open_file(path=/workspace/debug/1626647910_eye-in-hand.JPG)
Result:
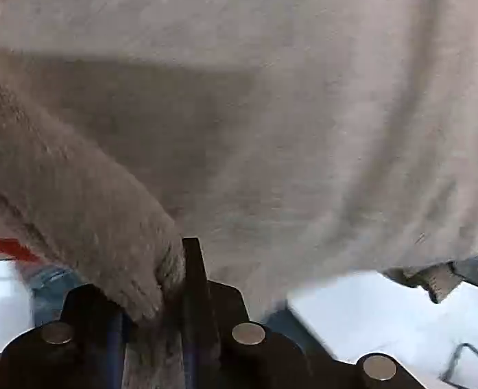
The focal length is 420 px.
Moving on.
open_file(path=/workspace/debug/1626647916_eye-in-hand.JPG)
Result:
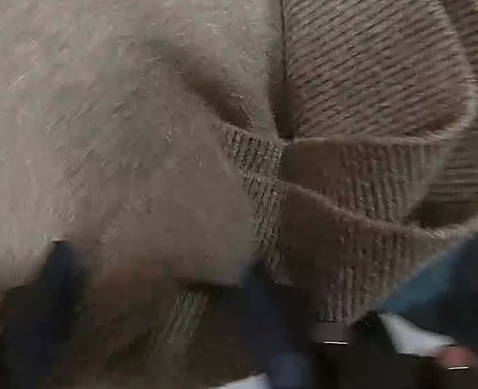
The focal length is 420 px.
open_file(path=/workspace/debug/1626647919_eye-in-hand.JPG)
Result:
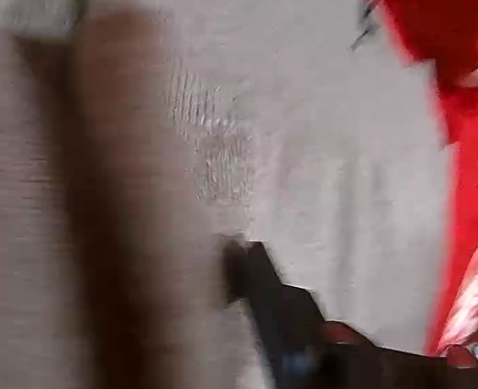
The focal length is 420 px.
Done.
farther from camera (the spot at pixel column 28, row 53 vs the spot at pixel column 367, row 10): The spot at pixel column 367, row 10.
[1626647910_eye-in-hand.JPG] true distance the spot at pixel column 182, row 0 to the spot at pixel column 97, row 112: 33 mm.
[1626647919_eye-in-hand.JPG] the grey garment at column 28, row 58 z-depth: 105 mm.
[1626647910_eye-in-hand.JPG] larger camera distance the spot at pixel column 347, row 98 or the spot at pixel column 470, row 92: The spot at pixel column 470, row 92.
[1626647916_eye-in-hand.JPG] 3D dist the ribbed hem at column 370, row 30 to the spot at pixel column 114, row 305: 112 mm.
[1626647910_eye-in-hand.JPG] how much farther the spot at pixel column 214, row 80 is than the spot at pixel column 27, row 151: 22 mm.
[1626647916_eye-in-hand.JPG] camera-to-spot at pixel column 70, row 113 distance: 122 mm.
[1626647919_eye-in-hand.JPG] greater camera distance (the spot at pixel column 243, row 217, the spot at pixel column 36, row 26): The spot at pixel column 243, row 217.
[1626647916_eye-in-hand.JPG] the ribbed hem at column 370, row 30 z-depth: 111 mm.
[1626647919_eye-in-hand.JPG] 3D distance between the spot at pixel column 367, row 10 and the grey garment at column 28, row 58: 243 mm.
